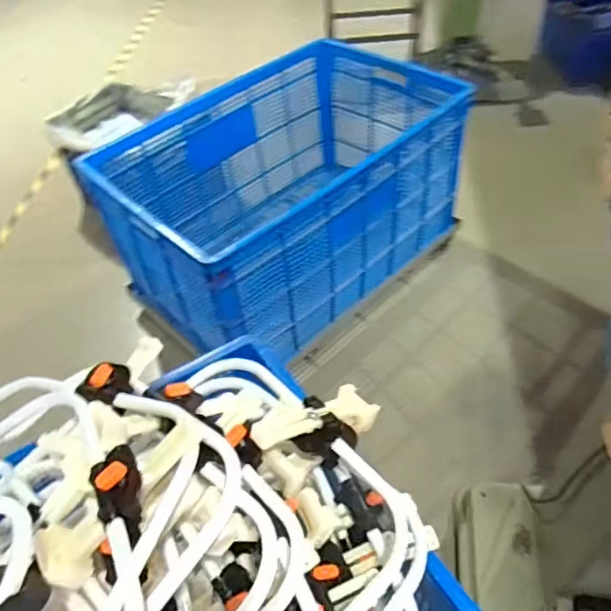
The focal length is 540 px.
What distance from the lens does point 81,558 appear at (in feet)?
1.79

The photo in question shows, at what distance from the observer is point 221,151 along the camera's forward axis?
78.20 inches

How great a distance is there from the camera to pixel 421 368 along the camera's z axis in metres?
1.77

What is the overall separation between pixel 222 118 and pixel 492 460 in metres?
1.41

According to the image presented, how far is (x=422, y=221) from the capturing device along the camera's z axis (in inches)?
74.53

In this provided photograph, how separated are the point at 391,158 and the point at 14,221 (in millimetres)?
1815

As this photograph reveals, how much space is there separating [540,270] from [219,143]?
4.089ft

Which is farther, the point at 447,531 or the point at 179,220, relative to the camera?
the point at 179,220

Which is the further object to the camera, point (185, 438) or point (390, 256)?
point (390, 256)

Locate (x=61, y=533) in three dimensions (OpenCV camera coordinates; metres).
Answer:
(-0.245, 0.229, 0.544)

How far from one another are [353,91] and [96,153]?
1012 millimetres

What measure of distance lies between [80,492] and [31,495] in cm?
11.0

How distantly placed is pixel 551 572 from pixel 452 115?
1.25 meters

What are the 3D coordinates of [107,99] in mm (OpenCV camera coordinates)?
(-875, -909, 2392)

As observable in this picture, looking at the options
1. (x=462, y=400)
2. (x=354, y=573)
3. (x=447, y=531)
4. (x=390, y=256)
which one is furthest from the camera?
(x=390, y=256)

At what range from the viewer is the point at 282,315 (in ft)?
5.06

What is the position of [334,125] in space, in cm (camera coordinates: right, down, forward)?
(12.2, -74.6, 225.0)

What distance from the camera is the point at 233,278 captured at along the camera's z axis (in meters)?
1.33

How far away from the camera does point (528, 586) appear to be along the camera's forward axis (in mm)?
1206

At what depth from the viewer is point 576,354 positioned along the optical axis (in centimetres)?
169.3

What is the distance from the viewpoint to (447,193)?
1.91 m

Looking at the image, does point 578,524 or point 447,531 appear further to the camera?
point 447,531

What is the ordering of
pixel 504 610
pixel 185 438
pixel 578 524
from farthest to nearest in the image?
pixel 504 610 > pixel 578 524 > pixel 185 438
